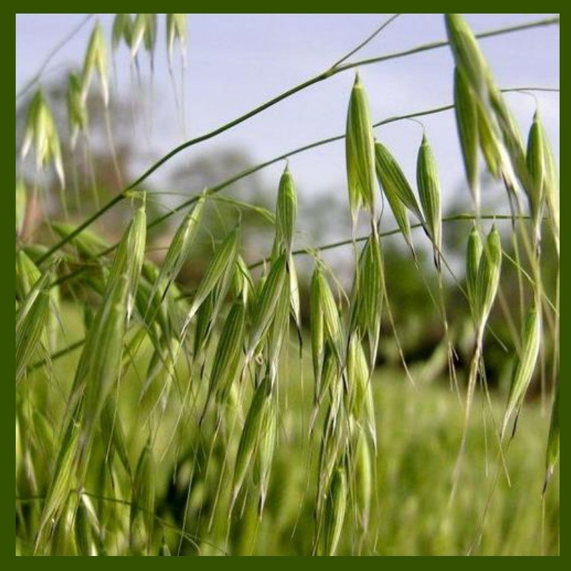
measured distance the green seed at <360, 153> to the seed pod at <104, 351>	0.050 meters
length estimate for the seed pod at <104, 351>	0.024 meters
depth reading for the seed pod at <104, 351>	0.209 meters
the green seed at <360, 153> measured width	0.004 meters
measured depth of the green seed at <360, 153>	0.220 meters
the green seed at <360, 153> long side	0.024 meters
